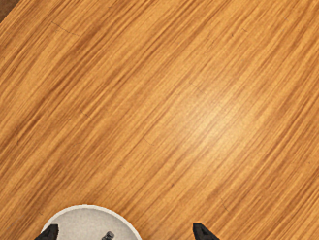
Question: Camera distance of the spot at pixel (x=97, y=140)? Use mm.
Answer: 259 mm

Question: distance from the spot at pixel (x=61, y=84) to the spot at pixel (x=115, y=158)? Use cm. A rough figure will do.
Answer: 9 cm

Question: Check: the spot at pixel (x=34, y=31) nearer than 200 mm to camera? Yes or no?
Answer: no

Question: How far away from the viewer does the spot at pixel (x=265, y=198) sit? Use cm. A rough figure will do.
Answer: 25 cm

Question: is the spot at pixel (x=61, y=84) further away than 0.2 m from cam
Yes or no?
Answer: yes

